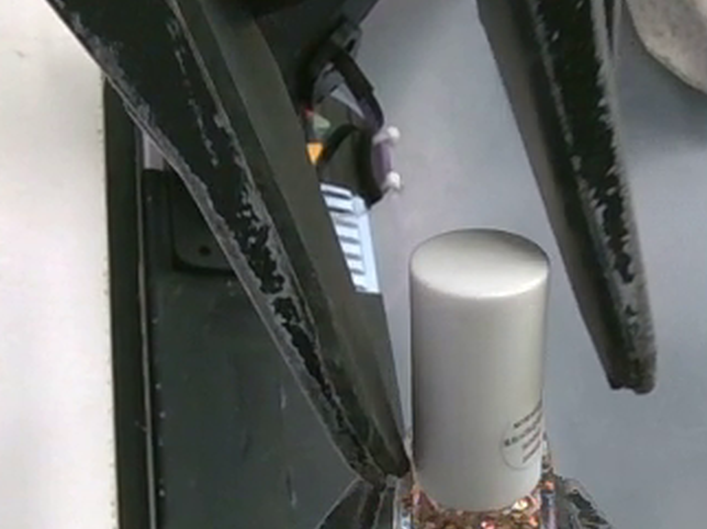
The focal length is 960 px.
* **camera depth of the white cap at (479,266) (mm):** 104
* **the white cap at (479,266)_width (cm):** 1.5
